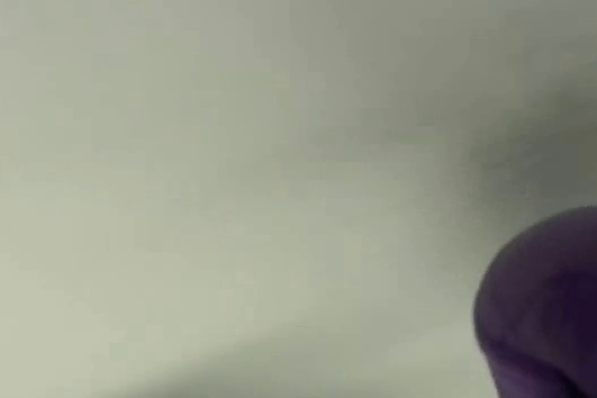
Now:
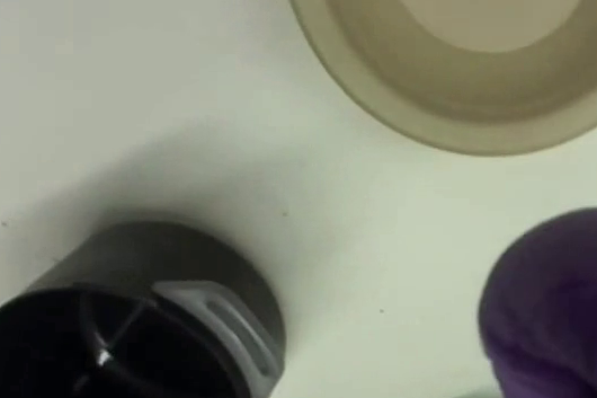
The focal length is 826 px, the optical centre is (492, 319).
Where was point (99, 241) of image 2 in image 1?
out of view
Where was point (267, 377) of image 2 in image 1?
out of view
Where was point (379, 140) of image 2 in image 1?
out of view
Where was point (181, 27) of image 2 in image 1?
out of view
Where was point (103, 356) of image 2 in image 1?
out of view
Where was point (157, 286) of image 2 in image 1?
out of view
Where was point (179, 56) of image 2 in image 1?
out of view
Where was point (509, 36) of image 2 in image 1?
out of view
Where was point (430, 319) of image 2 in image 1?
out of view
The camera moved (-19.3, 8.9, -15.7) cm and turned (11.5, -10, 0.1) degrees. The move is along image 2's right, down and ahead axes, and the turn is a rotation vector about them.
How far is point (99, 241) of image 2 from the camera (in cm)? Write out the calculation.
Match in image 1: out of view, so can't triangulate
Depth by eye ≈ 36.6 cm
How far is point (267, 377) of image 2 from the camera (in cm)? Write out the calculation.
Match in image 1: out of view, so can't triangulate
Depth by eye ≈ 33.4 cm
